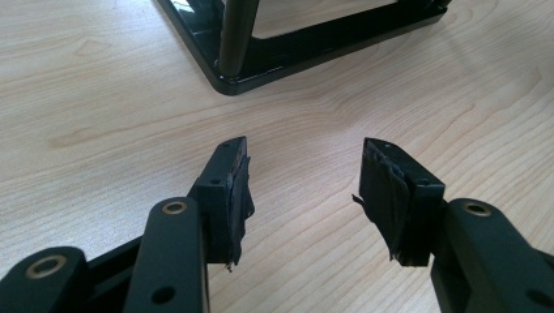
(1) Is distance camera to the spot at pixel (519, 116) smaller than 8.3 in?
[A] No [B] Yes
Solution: [A]
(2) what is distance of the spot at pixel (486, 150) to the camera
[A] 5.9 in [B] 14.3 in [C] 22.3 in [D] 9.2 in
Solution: [D]
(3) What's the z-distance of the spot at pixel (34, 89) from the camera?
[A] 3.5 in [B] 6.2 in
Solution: [B]
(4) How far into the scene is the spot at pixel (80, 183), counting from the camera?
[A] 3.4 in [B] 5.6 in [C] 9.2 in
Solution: [B]
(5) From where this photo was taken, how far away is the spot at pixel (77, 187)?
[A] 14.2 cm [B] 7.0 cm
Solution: [A]
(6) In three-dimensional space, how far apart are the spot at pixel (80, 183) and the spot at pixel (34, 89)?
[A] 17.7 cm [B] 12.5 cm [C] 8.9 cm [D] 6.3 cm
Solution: [D]
